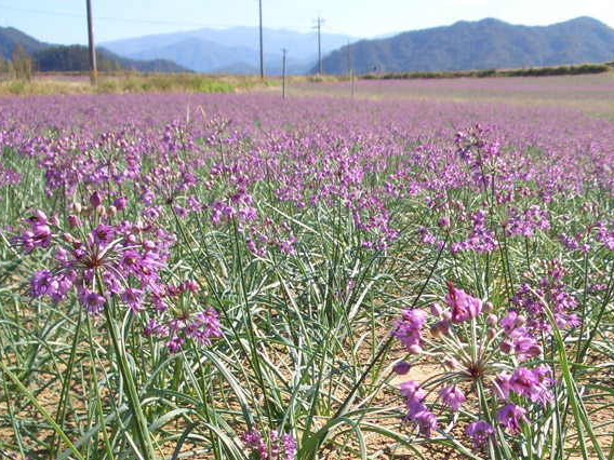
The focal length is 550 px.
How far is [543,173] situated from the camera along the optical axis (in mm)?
6555

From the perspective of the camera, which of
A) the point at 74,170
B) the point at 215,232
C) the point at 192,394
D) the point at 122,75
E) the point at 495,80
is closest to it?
the point at 192,394

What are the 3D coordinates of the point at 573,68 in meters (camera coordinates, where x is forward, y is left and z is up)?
(58.92, -30.55, 18.60)

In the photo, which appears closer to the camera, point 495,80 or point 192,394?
point 192,394

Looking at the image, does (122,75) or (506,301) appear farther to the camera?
(122,75)

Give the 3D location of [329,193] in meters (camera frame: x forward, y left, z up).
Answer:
(4.62, -0.20, 0.31)

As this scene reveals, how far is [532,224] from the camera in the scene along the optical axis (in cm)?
348

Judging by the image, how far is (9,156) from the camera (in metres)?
8.36

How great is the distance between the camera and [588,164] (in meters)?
7.97

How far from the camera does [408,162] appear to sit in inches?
302

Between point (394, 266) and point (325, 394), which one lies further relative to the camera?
point (394, 266)

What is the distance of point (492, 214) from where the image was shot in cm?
359

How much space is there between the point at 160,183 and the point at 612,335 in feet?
10.1

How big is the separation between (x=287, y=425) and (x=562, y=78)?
192 feet

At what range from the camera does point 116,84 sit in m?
31.8

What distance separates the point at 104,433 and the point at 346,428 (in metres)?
1.42

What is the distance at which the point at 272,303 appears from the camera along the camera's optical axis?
3344 millimetres

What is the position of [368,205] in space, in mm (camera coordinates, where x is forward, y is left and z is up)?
(4289, -491, 192)

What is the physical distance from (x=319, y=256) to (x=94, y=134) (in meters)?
6.58

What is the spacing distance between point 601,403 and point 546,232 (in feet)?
8.44

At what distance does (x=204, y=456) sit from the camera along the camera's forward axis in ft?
8.70

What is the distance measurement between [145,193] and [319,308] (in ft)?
4.23

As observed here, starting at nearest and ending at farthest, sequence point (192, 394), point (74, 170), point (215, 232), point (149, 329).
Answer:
1. point (149, 329)
2. point (192, 394)
3. point (74, 170)
4. point (215, 232)
